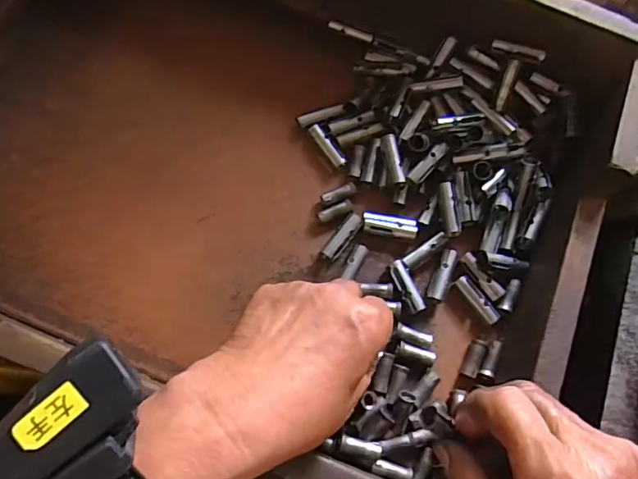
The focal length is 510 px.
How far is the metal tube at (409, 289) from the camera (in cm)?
34.3
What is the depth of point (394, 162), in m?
0.352
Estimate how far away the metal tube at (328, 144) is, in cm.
36.6
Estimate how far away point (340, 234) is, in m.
0.346
